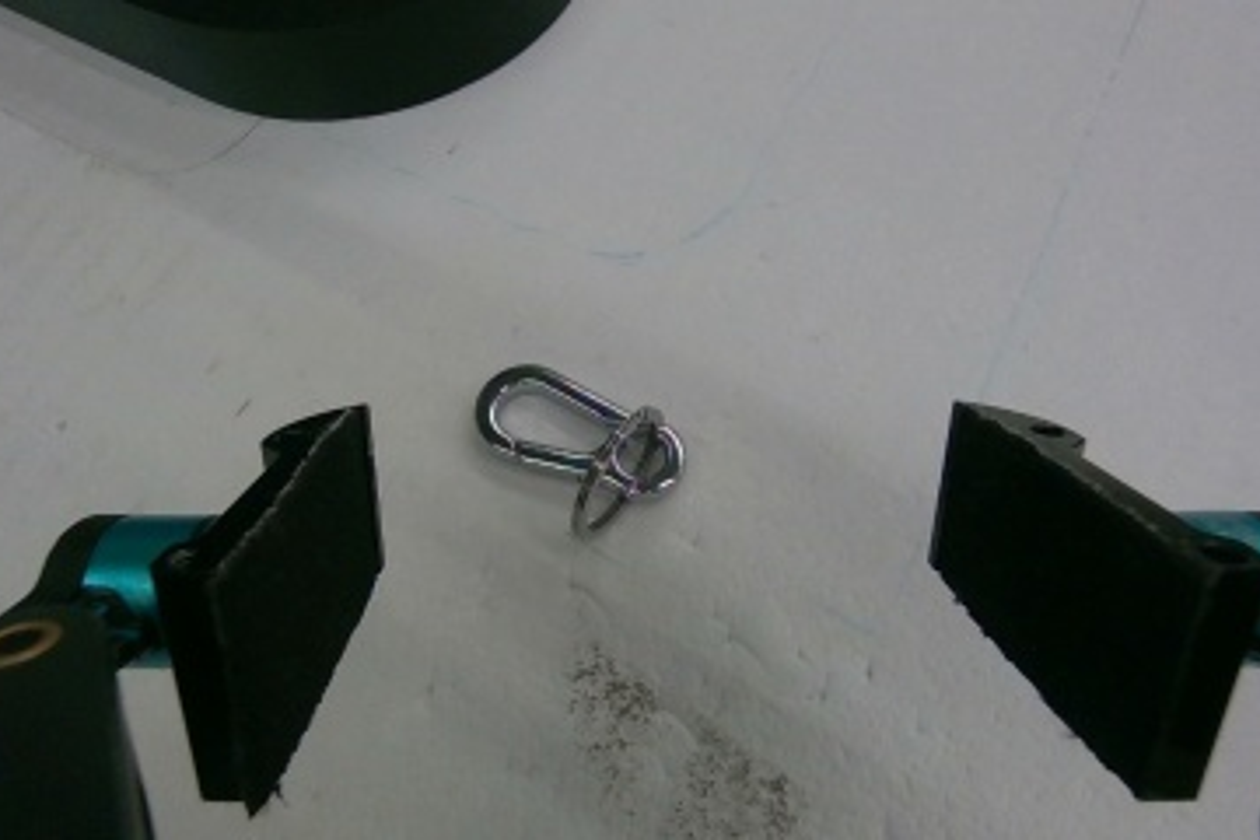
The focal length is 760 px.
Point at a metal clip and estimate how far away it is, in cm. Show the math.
Location: (642, 481)
Opposite edges: (518, 368), (639, 495)
Apparent size = √((639 - 518)² + (495 - 368)²) = 175 px
Physical size ≈ 4.0 cm
Distance from the camera = focal length · physical size / apparent size = 760 · 4.0 / 175 = 17.4 cm
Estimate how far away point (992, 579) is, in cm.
9.4
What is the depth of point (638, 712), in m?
0.15
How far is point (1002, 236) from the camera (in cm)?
18.6
